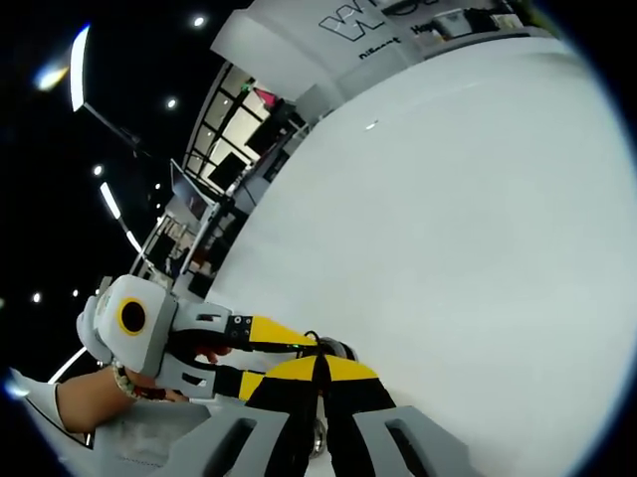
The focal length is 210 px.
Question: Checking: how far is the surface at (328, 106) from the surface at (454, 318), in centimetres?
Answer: ~228.9 cm

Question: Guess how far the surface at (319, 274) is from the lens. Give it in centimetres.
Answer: It's 21.7 cm away.

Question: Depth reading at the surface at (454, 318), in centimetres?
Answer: The camera is 9.9 cm from the surface at (454, 318).

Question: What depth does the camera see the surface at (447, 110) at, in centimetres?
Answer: I'd say 21.2 cm.

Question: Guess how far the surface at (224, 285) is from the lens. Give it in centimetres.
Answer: It's about 46.2 cm away.

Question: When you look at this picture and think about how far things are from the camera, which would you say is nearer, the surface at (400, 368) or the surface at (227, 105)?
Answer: Should be the surface at (400, 368).

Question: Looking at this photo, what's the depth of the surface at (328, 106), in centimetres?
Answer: That's 178.0 cm.

